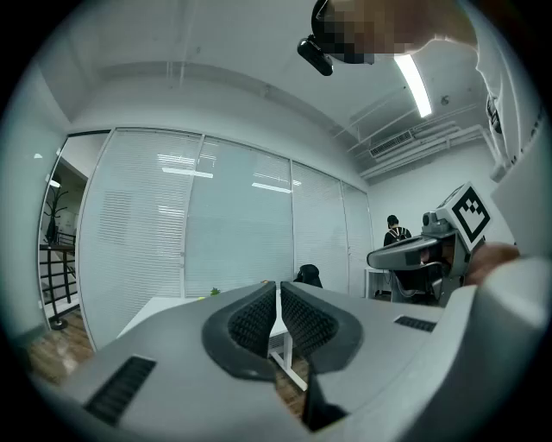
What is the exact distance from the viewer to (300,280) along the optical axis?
1.24 meters

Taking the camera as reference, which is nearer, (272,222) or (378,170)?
(272,222)

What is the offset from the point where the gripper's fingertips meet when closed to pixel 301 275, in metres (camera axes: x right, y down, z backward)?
(0.253, 0.547, -1.176)

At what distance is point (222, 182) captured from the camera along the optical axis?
3.787ft

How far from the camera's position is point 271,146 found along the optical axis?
150.0 cm

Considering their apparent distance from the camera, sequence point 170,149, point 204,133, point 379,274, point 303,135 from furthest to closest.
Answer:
point 379,274
point 303,135
point 204,133
point 170,149

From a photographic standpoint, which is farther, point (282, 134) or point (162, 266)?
point (282, 134)

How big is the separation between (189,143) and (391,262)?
158.5 centimetres

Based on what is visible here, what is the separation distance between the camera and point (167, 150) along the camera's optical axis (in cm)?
93.5

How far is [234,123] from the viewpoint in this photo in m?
1.31

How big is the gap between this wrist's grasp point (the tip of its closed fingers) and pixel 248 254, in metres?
1.11

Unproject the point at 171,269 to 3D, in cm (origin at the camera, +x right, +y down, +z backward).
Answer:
(-82.9, 40.3, -82.0)

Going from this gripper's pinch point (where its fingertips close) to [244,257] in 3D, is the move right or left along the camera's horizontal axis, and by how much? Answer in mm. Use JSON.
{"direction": "left", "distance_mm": 297}

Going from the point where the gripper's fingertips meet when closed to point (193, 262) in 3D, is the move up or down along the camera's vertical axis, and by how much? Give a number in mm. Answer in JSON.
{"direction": "down", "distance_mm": 299}

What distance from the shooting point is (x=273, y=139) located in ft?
5.06

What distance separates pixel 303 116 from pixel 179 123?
6.488 ft

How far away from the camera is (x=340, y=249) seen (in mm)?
1777

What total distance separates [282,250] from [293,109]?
235.7 cm

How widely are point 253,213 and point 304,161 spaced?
107.9cm

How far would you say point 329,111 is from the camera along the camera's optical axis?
1733 mm

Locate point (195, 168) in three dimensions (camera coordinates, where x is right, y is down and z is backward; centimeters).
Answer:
(-74.8, -46.1, -104.4)

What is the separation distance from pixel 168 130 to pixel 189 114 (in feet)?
1.06

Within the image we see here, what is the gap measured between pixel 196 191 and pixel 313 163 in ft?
5.23

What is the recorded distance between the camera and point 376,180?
2543 millimetres

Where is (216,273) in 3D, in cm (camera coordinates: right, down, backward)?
(-50.3, 46.2, -99.5)

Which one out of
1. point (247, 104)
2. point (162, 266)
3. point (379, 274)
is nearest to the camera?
point (162, 266)
